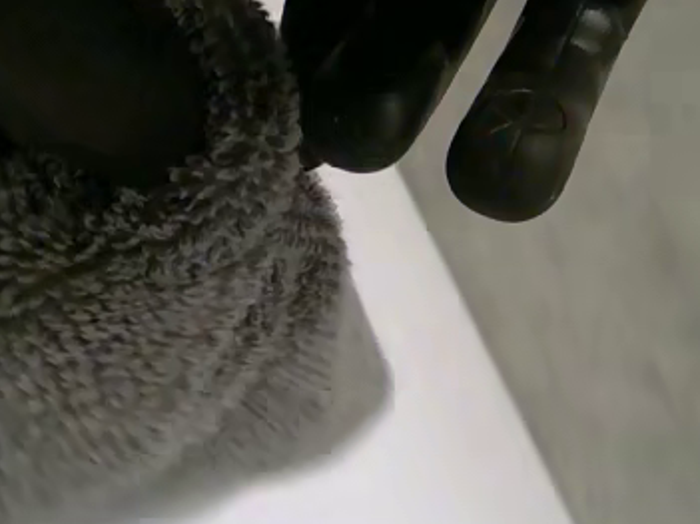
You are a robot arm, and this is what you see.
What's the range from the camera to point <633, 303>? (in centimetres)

63.9 cm

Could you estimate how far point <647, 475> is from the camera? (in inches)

26.1 in

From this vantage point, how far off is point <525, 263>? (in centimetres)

65.9 cm

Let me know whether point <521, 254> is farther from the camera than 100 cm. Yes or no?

no

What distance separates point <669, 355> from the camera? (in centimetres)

63.9 cm

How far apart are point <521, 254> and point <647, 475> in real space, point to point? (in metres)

0.202 m

